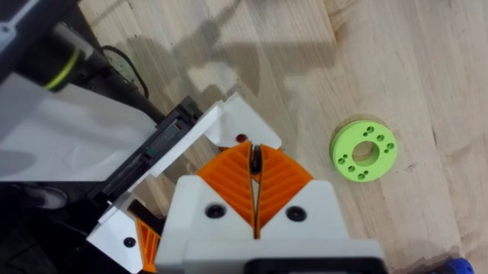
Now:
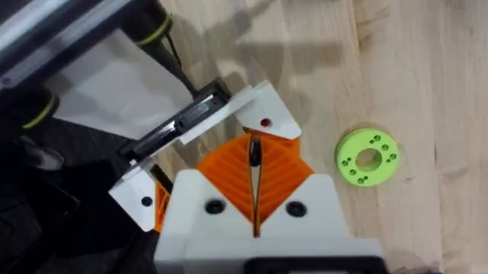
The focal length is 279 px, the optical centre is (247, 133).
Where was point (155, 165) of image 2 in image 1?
[134, 200]
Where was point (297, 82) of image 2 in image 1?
[278, 85]
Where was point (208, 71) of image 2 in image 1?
[184, 87]
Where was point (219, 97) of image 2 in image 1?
[183, 121]
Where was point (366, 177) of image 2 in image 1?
[366, 172]
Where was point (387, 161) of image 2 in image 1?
[385, 152]
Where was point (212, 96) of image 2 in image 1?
[176, 120]
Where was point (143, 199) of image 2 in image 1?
[125, 241]
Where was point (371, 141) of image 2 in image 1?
[365, 134]
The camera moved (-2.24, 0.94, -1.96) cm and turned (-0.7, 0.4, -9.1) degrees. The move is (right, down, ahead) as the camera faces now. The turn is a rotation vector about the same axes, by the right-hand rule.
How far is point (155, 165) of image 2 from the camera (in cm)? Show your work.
Same point in image 1: (134, 200)
Lens distortion: small
With the camera's turn undone = (134, 200) rotated by (0.7, -0.4, 9.1) degrees = (123, 178)
Disparity in x = 123 - 155 = -32 px
Pixels from centre = 123 - 247 = -124 px
Depth = (focal length * move right - pixels from centre * move ahead) / disparity = (279 * (-2.24) - (-124) * (-1.96)) / (-32) = (-624.96 - 243.04) / (-32) = -868 / (-32) = 27.1 cm
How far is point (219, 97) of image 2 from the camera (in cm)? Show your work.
Same point in image 1: (183, 121)
Lens distortion: small
With the camera's turn undone = (183, 121) rotated by (0.7, -0.4, 9.1) degrees = (184, 107)
Disparity in x = 184 - 219 = -35 px
Pixels from centre = 184 - 247 = -63 px
Depth = (focal length * move right - pixels from centre * move ahead) / disparity = (279 * (-2.24) - (-63) * (-1.96)) / (-35) = (-624.96 - 123.48) / (-35) = -748.44 / (-35) = 21.4 cm
